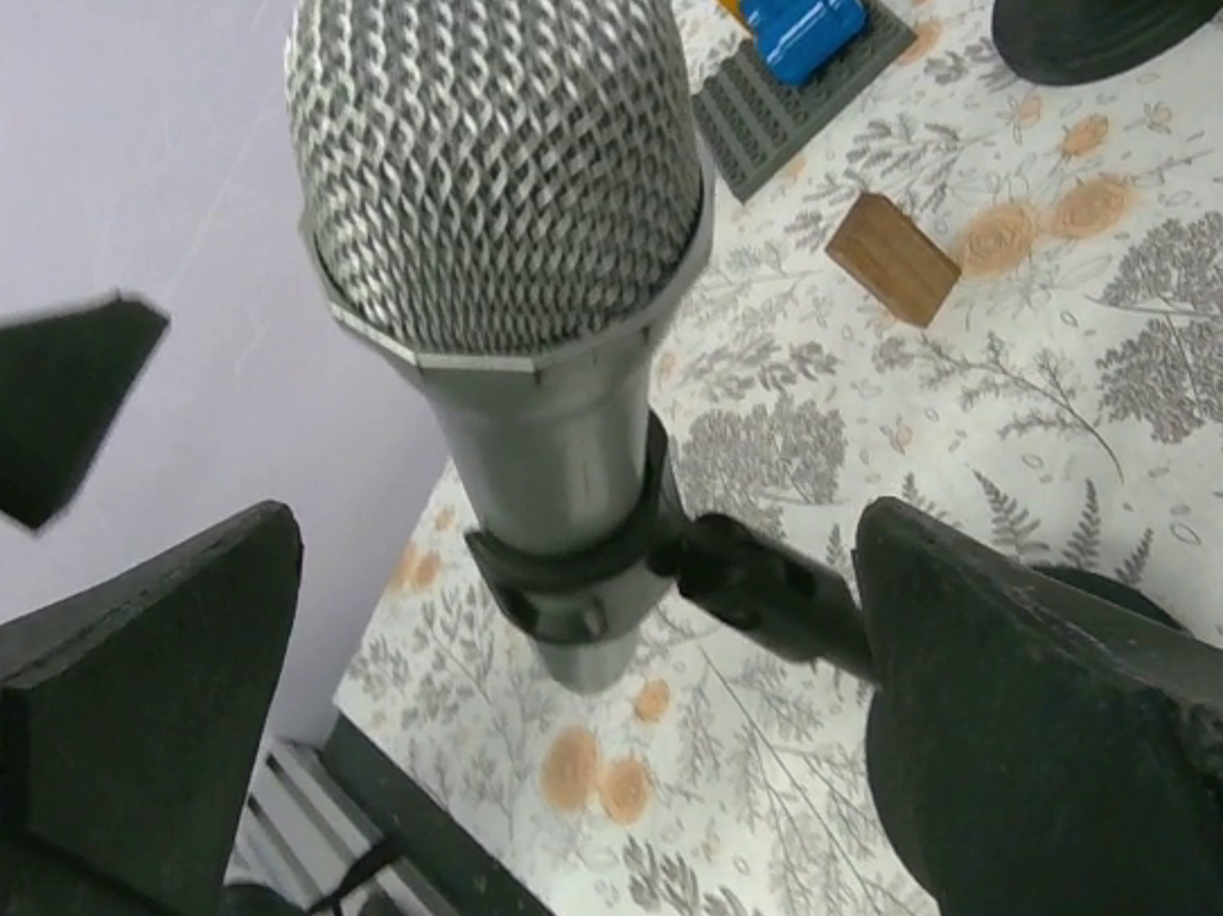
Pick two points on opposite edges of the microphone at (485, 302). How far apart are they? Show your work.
Actual size ≈ 4.2 cm
Edge pixels: (349, 330), (705, 258)
Apparent size = sqrt((705 - 349)^2 + (330 - 258)^2) = 363 px
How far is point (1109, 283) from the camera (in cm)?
36.2
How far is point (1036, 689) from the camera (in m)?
0.09
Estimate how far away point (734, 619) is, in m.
0.21
